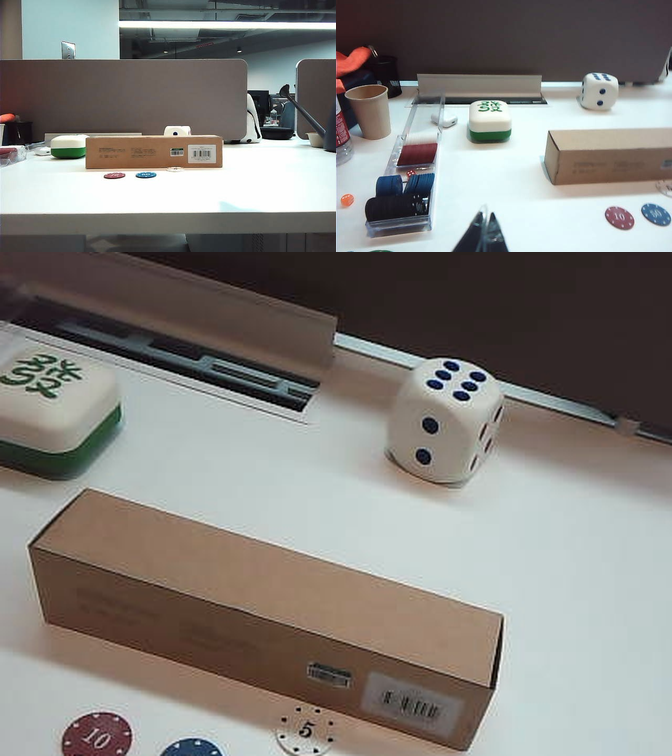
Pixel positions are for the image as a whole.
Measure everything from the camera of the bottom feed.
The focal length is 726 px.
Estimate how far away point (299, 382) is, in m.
0.741
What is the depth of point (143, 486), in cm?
59.3
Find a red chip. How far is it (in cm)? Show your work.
Position in the image: (96, 740)
Opposite edges: (61, 741), (131, 741)
Size in the image = 131 - 61 = 70 px
Actual size ≈ 4.0 cm
Distance = focal length * actual size / size in the image = 726 * 4.0 / 70 = 41.5 cm
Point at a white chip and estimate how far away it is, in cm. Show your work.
Position in the image: (306, 730)
Opposite edges: (275, 733), (331, 733)
Size in the image = 331 - 275 = 56 px
Actual size ≈ 3.5 cm
Distance = focal length * actual size / size in the image = 726 * 3.5 / 56 = 45.4 cm
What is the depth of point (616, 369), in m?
0.726
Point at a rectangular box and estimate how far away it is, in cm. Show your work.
Position in the image: (259, 614)
Opposite edges: (30, 544), (495, 687)
Size in the image = sqrt((495 - 30)^2 + (687 - 544)^2) = 486 px
Actual size ≈ 29.2 cm
Distance = focal length * actual size / size in the image = 726 * 29.2 / 486 = 43.6 cm
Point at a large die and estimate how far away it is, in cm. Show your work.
Position in the image: (445, 420)
Opposite edges: (425, 480), (464, 361)
Size in the image = sqrt((464 - 425)^2 + (480 - 361)^2) = 125 px
Actual size ≈ 11.1 cm
Distance = focal length * actual size / size in the image = 726 * 11.1 / 125 = 64.5 cm
